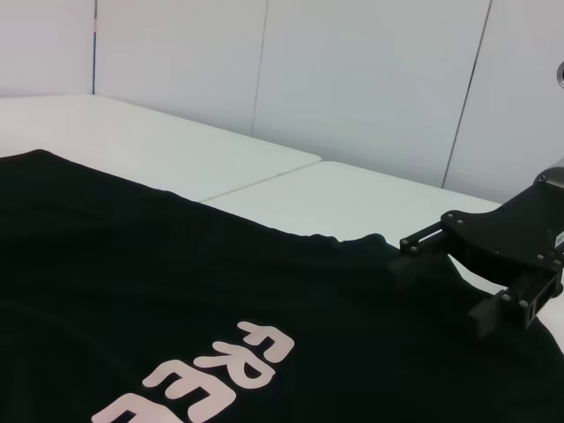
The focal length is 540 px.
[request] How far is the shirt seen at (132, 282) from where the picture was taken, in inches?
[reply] About 16.1 inches.
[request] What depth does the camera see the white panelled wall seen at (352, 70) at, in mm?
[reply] 860 millimeters from the camera.
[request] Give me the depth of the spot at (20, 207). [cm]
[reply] 51.7 centimeters or so.
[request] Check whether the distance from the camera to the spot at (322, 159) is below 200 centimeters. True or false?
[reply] True
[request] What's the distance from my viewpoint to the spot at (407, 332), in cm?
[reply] Roughly 39.3 centimeters.
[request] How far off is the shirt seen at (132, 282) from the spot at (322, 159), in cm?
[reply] Close to 56.3 centimeters.
